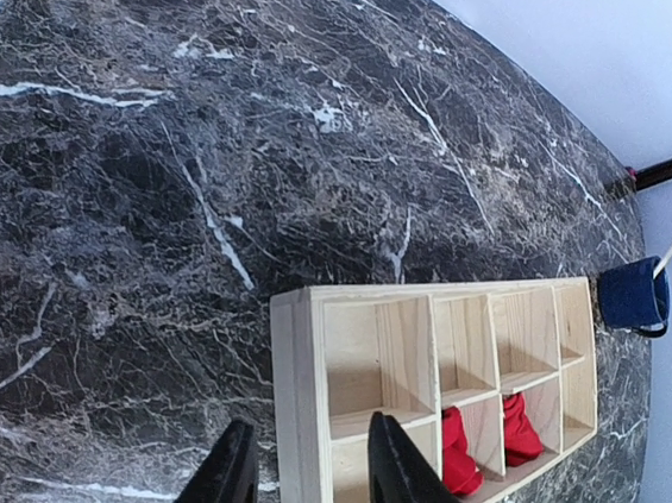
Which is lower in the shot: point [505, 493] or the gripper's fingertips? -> Point [505, 493].
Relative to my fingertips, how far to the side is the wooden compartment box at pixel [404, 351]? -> Right 6.1 cm.
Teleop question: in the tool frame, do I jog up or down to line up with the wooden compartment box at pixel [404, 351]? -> Down.
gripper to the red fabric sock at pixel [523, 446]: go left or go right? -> Right.
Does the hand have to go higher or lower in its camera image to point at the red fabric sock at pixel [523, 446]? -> Down.
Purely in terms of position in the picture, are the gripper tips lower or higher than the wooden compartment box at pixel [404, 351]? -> Lower.
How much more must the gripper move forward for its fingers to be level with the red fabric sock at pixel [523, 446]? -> 10.3 cm.
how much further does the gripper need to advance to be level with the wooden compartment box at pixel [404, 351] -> 12.5 cm.
